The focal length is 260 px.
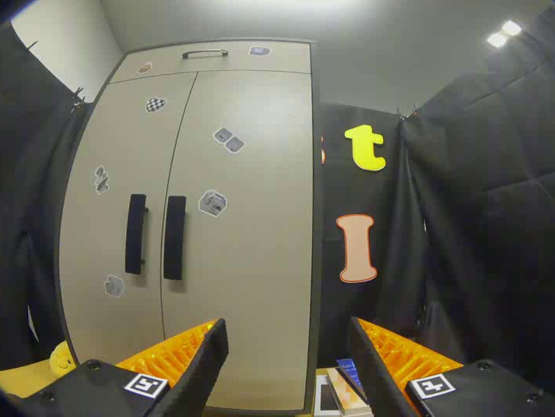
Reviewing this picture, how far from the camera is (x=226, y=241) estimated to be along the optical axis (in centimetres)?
39.3

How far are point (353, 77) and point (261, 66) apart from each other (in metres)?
1.161

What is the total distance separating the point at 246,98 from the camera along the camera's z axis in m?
0.454

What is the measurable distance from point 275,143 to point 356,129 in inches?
39.74

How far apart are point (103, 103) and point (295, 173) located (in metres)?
0.506

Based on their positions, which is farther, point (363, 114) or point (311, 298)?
point (363, 114)

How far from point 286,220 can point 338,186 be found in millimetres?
898

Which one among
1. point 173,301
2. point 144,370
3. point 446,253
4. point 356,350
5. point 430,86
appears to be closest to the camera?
point 144,370

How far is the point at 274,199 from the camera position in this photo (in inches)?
16.16

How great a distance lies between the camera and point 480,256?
0.570 metres

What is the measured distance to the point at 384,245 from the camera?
1144mm

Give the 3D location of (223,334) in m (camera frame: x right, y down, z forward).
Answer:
(-0.036, 0.090, 0.137)

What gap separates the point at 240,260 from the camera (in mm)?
387

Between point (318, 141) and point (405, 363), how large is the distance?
0.415 metres

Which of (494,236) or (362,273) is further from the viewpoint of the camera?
(362,273)

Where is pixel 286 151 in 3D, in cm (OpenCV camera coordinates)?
(1.4, -11.4, 43.0)

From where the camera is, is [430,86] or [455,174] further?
[430,86]

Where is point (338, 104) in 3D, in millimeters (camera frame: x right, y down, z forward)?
(353, -700, 1318)

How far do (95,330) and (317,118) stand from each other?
2.126 feet

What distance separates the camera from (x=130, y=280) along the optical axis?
367mm

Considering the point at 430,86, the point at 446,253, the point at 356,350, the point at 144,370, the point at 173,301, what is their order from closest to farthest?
1. the point at 144,370
2. the point at 356,350
3. the point at 173,301
4. the point at 446,253
5. the point at 430,86

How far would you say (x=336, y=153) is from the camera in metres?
1.264

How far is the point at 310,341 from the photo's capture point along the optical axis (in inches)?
14.07
